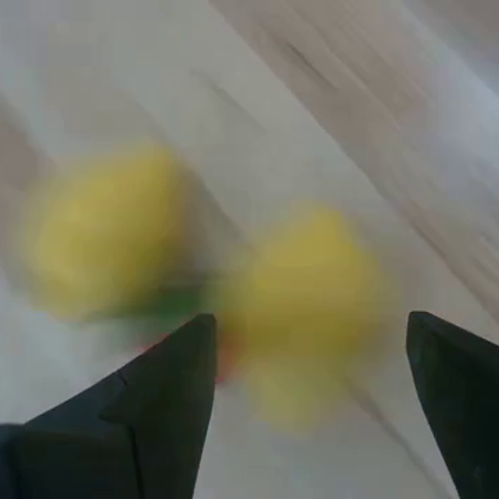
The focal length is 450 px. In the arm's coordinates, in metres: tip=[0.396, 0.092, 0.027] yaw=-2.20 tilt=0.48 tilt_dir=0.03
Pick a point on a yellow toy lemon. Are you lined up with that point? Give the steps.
Yellow toy lemon: at (304, 293)
Spot straight below the gripper: (337, 313)
Gap right in the image ≈ -0.011 m
Gap up in the image ≈ 0.006 m
Image right, in the arm's axes = (cos(yaw), sin(yaw)) = (cos(-2.20), sin(-2.20)) = (-0.589, -0.808)
Image up, in the arm's axes = (-sin(yaw), cos(yaw)) = (0.808, -0.589)
Move = gap right * image right + gap up * image up = -0.011 * (-0.589, -0.808) + 0.006 * (0.808, -0.589) = (0.011, 0.005) m
Target = tip + move = (0.396, 0.092) + (0.011, 0.005) = (0.407, 0.097) m
Length of the move = sqrt(0.011^2 + 0.005^2) = 0.012 m
Lined up (within 0.02 m)? 0.012 < 0.02, so yes
